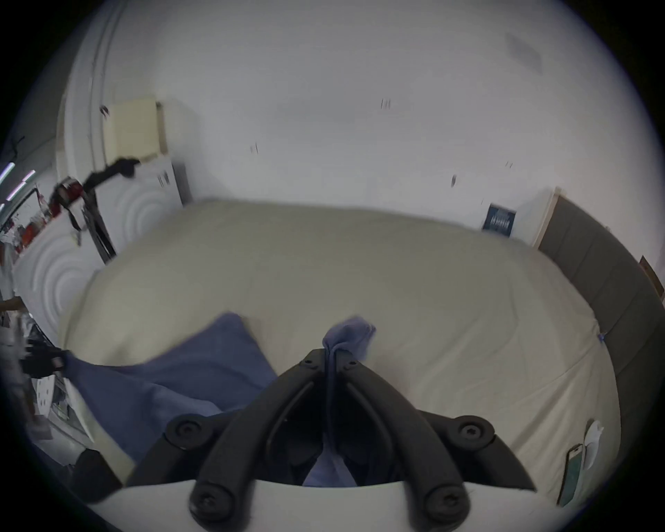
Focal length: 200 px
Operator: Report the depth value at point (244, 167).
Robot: Estimated at 92.5cm.
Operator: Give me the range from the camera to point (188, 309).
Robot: 37.0cm.
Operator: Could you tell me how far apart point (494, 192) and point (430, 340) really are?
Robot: It comes to 83.6cm.
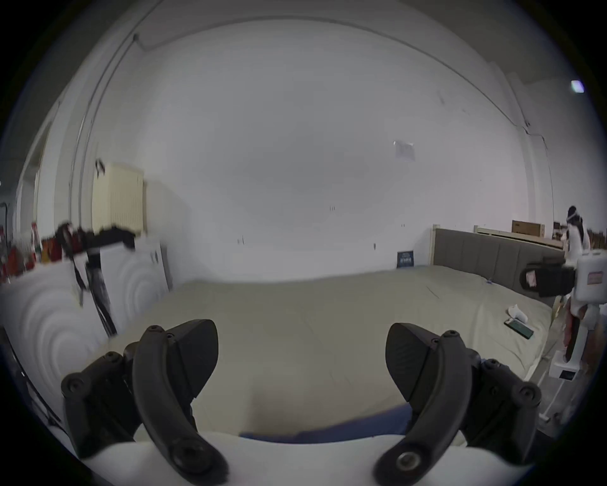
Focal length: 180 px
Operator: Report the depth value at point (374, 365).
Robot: Estimated at 41.2cm.
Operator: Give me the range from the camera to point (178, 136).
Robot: 99.8cm.
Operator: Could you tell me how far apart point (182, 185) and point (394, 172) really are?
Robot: It comes to 162.9cm.
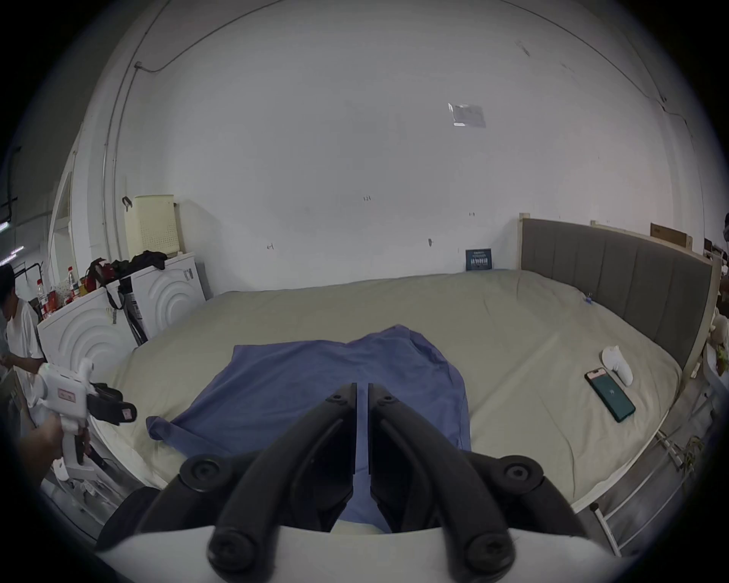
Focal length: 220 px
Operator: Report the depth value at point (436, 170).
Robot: Estimated at 106.3cm.
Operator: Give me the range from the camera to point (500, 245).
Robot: 116.9cm.
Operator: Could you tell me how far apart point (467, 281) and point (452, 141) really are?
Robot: It comes to 82.6cm.
